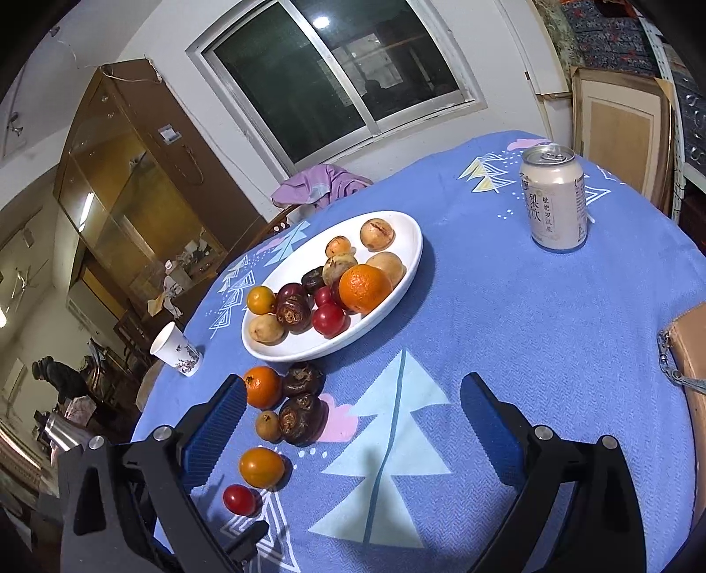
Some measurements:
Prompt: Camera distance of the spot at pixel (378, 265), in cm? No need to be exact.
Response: 27

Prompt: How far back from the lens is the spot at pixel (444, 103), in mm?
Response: 1062

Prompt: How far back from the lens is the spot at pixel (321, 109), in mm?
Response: 1200

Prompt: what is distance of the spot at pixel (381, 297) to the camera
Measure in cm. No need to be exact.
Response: 23

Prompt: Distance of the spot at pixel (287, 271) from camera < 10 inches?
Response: No.

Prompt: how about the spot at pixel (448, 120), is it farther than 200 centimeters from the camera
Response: No.

